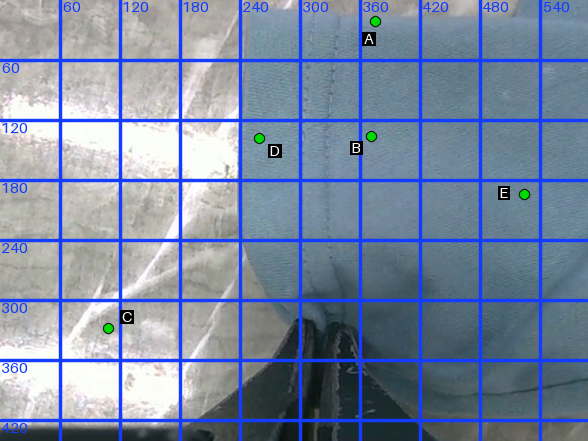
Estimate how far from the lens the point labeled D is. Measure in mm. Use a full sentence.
Measured from the camera, the point labeled D is 149 millimetres away.
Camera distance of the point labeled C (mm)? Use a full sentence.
The z-distance from the camera to the point labeled C is 149 millimetres.
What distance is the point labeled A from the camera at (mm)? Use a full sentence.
Along the camera's viewing axis, the point labeled A is 148 millimetres out.
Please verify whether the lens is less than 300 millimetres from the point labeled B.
Yes.
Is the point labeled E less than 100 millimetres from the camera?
No.
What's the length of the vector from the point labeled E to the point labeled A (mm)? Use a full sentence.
The distance of the point labeled E from the point labeled A is about 60 millimetres.
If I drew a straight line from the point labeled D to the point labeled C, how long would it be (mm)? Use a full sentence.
As the crow flies, the point labeled D to the point labeled C is 63 millimetres.
